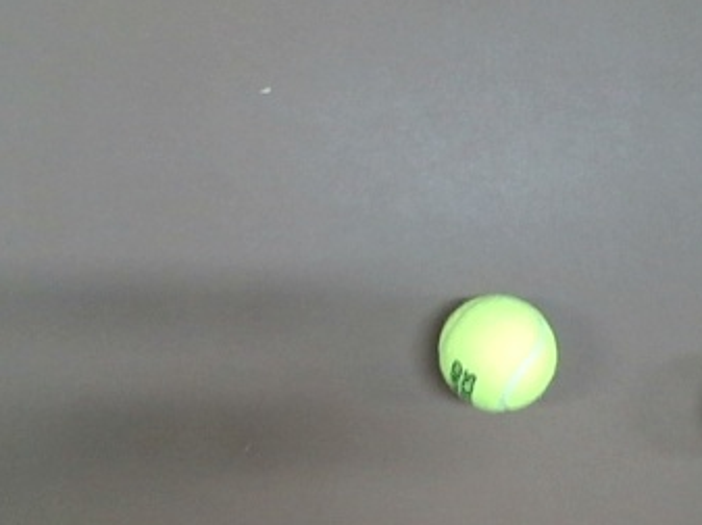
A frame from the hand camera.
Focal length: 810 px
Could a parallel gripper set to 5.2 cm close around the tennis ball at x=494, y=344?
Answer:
No.
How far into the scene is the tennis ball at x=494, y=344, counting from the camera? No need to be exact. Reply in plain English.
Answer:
Relative to the camera, the tennis ball at x=494, y=344 sits at a depth of 46 cm.
